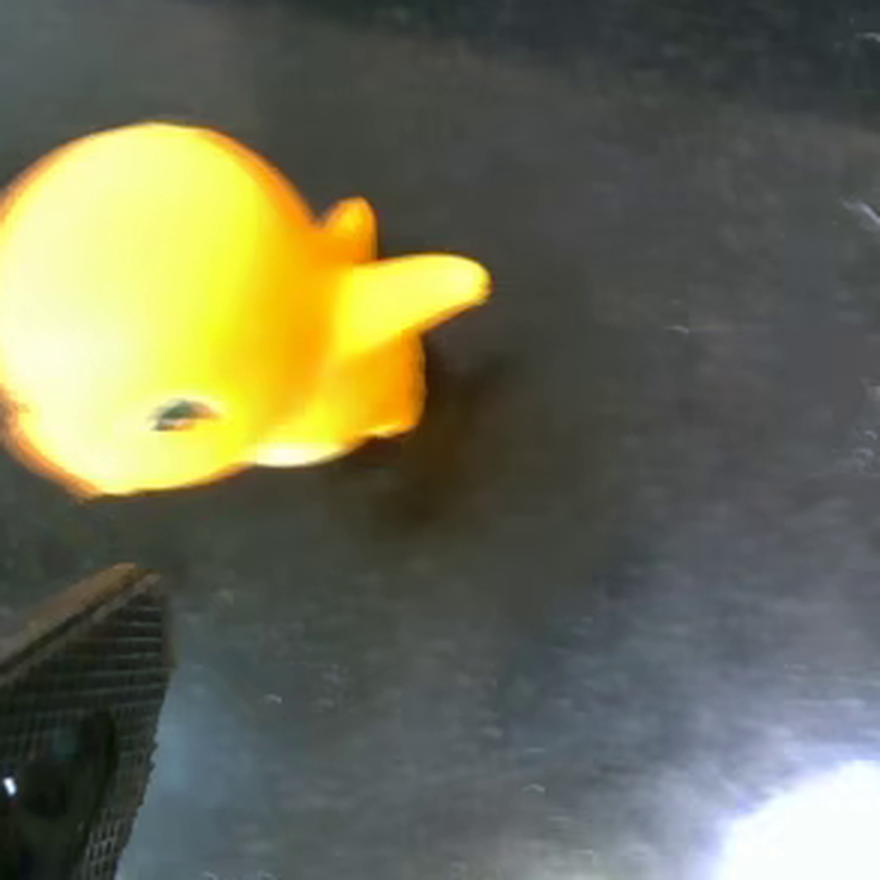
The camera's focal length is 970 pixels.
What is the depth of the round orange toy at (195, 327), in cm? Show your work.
Real span ≈ 7.0 cm
Opposite edges: (103, 495), (281, 172)
Apparent span = sqrt((281 - 103)^2 + (495 - 172)^2) = 369 px
Depth = focal length * real span / apparent span = 970 * 7.0 / 369 = 18.4 cm
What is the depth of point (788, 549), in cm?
28.1
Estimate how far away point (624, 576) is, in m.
0.281
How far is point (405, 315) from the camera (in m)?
0.219
